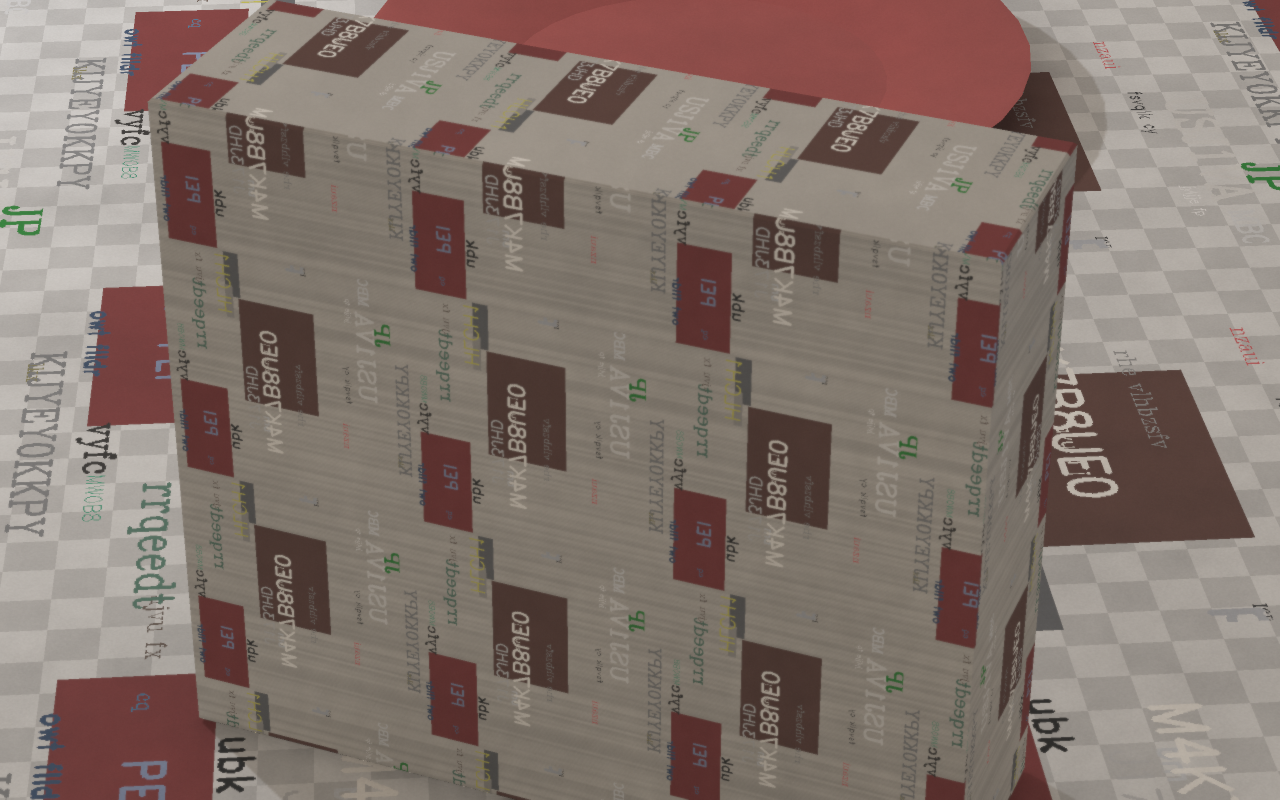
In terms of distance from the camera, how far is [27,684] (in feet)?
2.79

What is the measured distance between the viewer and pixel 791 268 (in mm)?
701

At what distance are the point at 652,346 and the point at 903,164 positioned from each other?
0.229ft

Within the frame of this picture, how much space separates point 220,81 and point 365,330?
2.66 inches

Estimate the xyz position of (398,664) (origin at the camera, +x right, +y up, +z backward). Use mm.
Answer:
(-60, -66, -802)

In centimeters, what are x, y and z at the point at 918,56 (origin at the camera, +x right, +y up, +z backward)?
(10.1, 12.5, -116.5)

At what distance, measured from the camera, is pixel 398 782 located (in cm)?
81.7

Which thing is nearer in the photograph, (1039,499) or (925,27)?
(1039,499)

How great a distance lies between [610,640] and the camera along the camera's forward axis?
772 mm

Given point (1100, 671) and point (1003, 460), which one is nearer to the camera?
point (1003, 460)

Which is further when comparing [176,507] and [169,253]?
[176,507]

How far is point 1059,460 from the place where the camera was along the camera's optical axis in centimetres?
94.8

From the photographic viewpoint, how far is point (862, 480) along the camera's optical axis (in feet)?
2.37

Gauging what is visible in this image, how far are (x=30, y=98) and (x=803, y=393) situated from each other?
1.690ft

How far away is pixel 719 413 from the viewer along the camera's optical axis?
0.73 m

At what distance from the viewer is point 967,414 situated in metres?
0.70

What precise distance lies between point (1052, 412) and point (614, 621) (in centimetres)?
11.6
